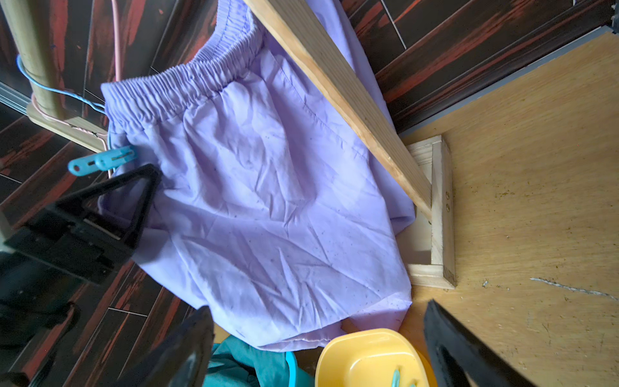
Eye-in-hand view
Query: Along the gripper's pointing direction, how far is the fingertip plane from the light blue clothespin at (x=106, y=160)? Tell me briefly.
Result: 12.5 cm or so.
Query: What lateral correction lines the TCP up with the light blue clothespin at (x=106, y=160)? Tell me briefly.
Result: From here, 19.1 cm to the left.
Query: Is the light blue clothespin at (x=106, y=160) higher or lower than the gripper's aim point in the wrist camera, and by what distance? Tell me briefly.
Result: Just 2.4 cm up.
